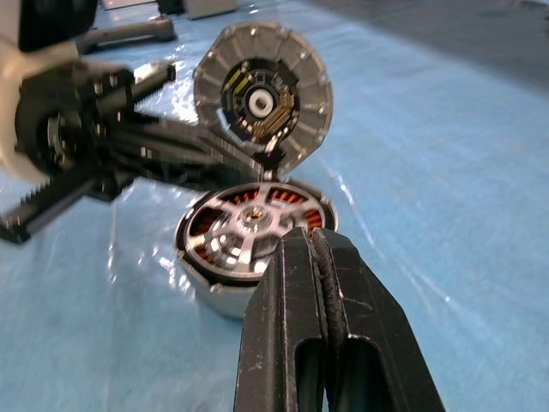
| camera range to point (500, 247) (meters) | 0.197 |
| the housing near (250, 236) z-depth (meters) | 0.178 |
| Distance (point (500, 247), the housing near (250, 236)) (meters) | 0.147 |
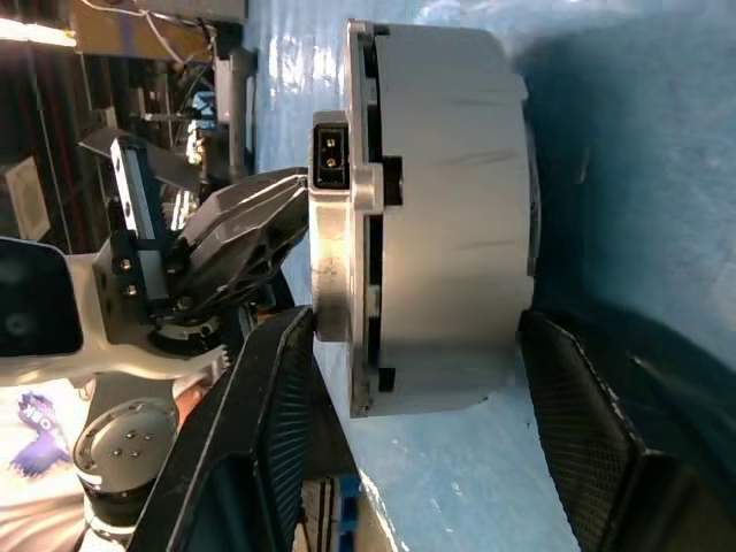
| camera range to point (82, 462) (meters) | 0.230 |
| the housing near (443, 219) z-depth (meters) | 0.082 |
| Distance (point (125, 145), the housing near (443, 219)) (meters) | 0.146 |
